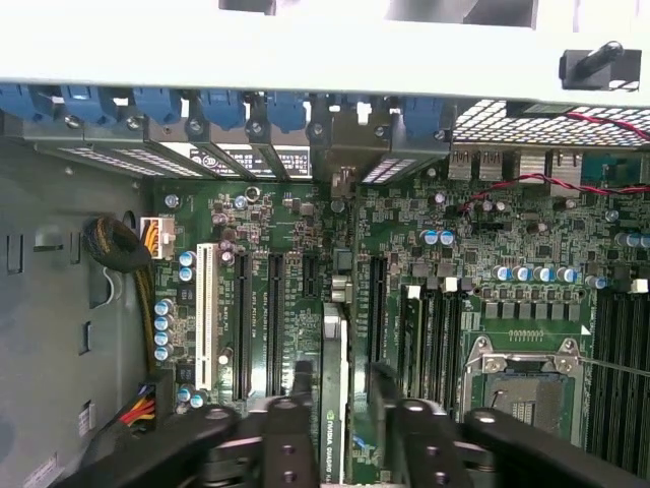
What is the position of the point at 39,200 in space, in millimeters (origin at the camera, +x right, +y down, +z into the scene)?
(-109, -18, 151)

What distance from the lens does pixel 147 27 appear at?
0.292 feet

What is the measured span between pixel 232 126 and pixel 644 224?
0.855 feet

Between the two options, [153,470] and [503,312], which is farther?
[503,312]

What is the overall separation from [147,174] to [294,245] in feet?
0.299

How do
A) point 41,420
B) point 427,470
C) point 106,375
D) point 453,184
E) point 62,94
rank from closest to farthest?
point 427,470 < point 62,94 < point 41,420 < point 106,375 < point 453,184

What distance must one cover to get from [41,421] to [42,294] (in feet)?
0.166

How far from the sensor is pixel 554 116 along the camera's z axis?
0.115m

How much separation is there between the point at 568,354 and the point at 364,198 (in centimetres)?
16.1

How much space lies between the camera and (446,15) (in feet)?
0.833

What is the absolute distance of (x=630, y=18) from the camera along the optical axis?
0.861ft

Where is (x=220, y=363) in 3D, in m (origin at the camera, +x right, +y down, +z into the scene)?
(-0.062, 0.069, 0.238)

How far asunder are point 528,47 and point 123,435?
228mm

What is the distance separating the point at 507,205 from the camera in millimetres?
244

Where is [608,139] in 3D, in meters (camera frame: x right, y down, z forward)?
(0.139, -0.053, 0.193)

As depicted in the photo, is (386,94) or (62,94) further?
(62,94)

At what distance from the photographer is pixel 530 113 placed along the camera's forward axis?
112mm

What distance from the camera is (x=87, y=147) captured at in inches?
5.62

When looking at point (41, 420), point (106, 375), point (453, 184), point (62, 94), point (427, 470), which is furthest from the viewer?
point (453, 184)

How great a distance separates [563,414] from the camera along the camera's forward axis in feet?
0.824

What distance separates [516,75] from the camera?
9.2 centimetres

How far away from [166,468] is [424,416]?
6.1 centimetres

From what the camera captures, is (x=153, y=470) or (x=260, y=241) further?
(x=260, y=241)
